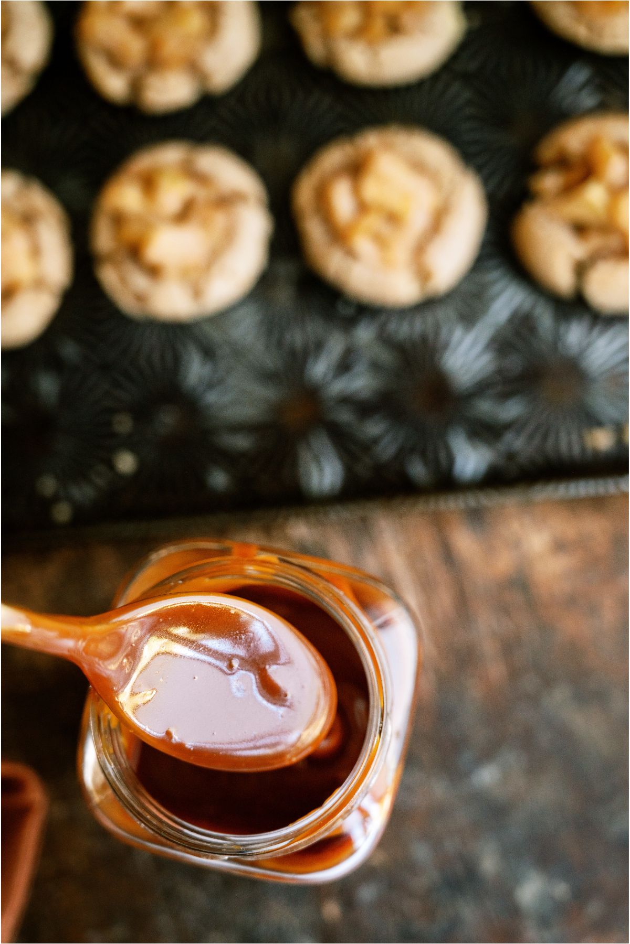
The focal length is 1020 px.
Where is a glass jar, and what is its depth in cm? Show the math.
Pixel: (294, 797)
Edge pixels: (192, 862), (359, 570)
Apparent size = √((359 − 192)² + (862 − 570)²) = 336 px
True size ≈ 7.6 cm
Depth = focal length × true size / apparent size = 1020 × 7.6 / 336 = 23.1 cm
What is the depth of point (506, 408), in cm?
34.1
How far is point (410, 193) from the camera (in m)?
0.328
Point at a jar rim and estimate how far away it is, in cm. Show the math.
Pixel: (338, 797)
Edge pixels: (179, 845), (344, 596)
Apparent size = √((344 − 179)² + (845 − 596)²) = 299 px
True size ≈ 6.5 cm
Depth = focal length × true size / apparent size = 1020 × 6.5 / 299 = 22.2 cm
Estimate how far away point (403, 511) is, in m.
0.329
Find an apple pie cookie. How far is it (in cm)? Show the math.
Pixel: (389, 214)
Edge pixels: (293, 193), (482, 235)
Apparent size = √((482 − 293)² + (235 − 193)²) = 194 px
True size ≈ 6.3 cm
Depth = focal length × true size / apparent size = 1020 × 6.3 / 194 = 33.1 cm
